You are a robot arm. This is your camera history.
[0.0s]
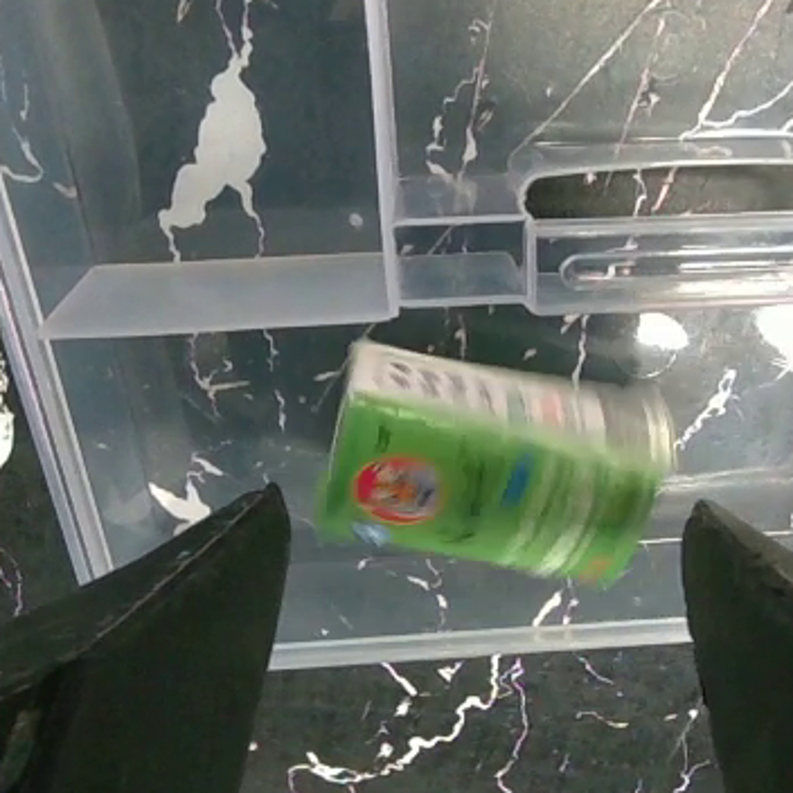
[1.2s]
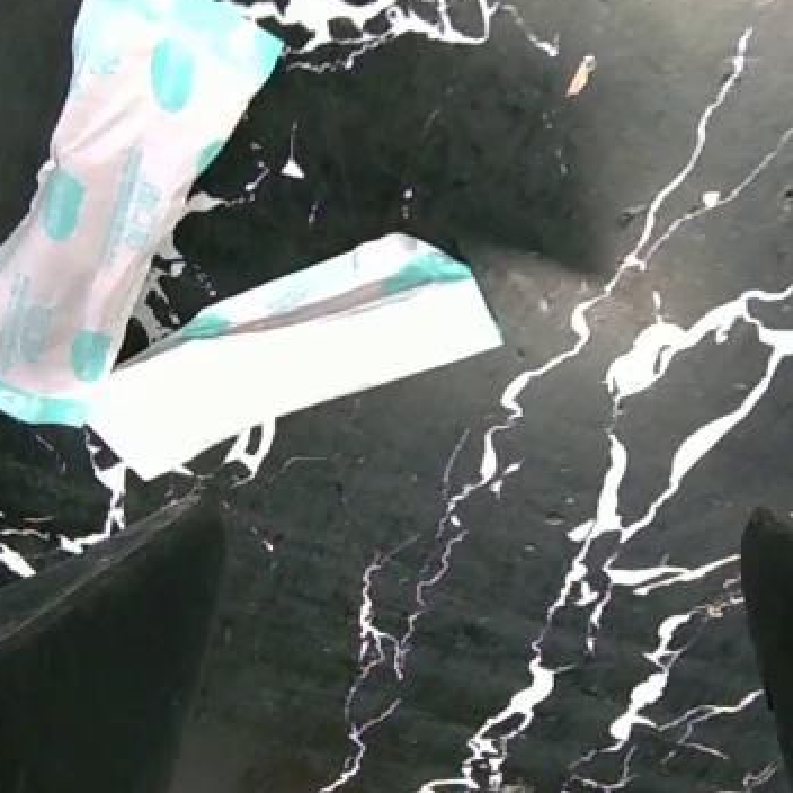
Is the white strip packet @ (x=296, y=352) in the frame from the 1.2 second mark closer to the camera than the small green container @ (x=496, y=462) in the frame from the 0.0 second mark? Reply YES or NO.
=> NO
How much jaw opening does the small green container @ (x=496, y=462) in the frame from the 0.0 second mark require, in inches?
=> 1.3 inches
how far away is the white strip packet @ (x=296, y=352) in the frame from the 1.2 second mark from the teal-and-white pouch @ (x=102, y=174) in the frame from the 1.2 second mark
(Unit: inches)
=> 1.9 inches
